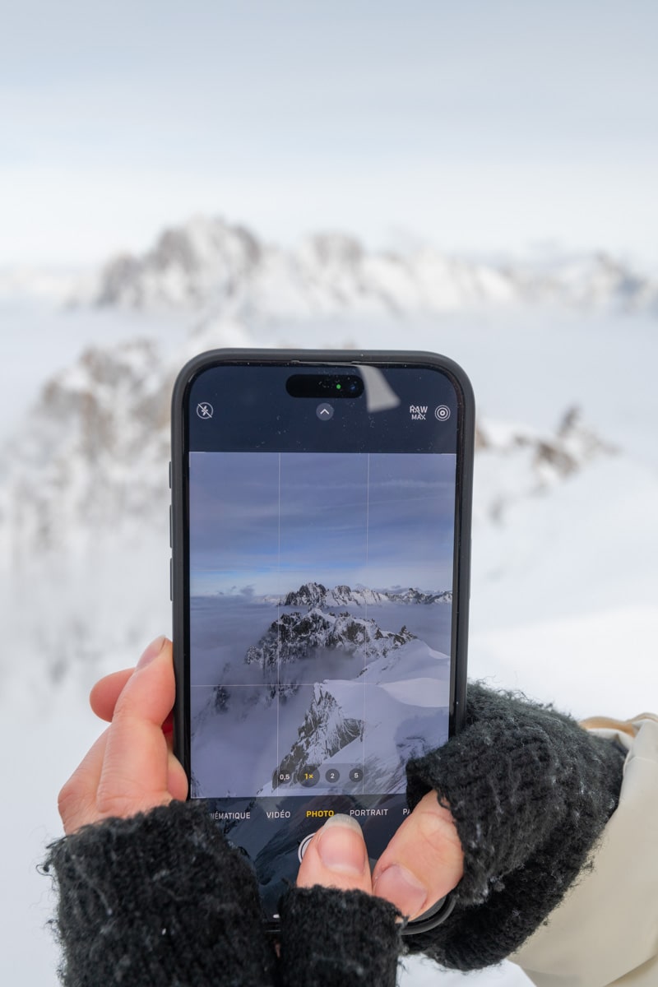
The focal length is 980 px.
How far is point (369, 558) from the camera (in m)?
0.267
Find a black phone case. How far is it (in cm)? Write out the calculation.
Pixel: (182, 523)
Opposite edges: (296, 349), (406, 933)
Size in pixels = sqrt((406 - 296)**2 + (933 - 349)**2) = 594 px
Real size ~ 16.3 cm
Depth = focal length * real size / size in pixels = 980 * 16.3 / 594 = 26.9 cm
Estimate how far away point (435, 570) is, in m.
0.271
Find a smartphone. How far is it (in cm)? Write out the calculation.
Pixel: (317, 590)
Opposite edges: (273, 926), (332, 354)
Size in pixels = sqrt((332 - 273)**2 + (926 - 354)**2) = 575 px
Real size ~ 15.8 cm
Depth = focal length * real size / size in pixels = 980 * 15.8 / 575 = 26.9 cm
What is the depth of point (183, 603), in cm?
26.5
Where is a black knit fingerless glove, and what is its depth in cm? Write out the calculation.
Pixel: (513, 819)
Opposite edges: (475, 967), (543, 706)
Size in pixels = sqrt((543 - 475)**2 + (967 - 706)**2) = 270 px
Real size ~ 7.3 cm
Depth = focal length * real size / size in pixels = 980 * 7.3 / 270 = 26.5 cm
